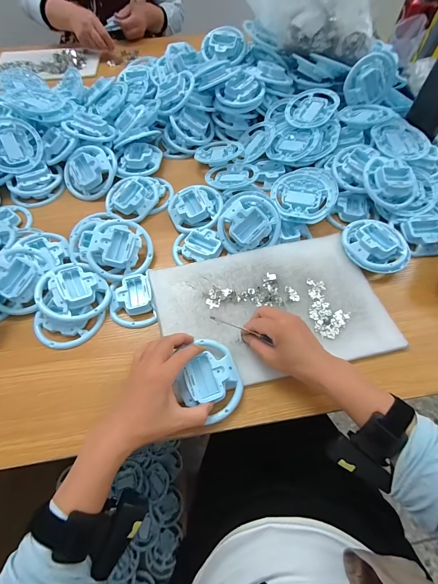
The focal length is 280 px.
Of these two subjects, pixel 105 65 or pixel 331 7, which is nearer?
pixel 331 7

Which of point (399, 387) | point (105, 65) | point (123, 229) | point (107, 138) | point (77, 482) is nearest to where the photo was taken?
point (77, 482)

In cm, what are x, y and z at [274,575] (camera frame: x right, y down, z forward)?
(6.0, 30.3, 30.8)

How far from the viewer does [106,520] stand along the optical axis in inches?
11.09

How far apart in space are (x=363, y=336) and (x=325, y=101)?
1.587 feet

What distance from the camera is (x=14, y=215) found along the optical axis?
0.521 meters

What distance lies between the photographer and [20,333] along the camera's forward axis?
42.1 cm

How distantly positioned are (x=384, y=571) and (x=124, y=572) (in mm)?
860

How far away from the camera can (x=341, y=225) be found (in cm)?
52.7

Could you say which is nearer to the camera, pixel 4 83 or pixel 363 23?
pixel 363 23

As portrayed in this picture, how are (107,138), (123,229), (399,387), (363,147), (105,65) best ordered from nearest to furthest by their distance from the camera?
(399,387)
(123,229)
(363,147)
(107,138)
(105,65)

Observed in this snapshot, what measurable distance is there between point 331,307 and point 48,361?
419mm

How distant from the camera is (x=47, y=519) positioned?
255 millimetres

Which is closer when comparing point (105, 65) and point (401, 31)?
point (401, 31)

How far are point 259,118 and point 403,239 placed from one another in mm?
407

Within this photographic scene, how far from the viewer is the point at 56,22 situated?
83.2 cm

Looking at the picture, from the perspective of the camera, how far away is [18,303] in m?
0.421

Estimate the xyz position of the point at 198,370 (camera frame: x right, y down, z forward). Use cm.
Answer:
(-2.7, 9.9, 36.3)

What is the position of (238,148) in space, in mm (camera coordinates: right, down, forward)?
(43, -309, 604)

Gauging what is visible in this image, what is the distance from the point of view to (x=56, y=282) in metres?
0.411

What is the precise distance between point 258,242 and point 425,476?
13.90 inches

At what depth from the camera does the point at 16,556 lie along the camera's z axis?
24.3 centimetres

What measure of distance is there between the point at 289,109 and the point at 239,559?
0.751m
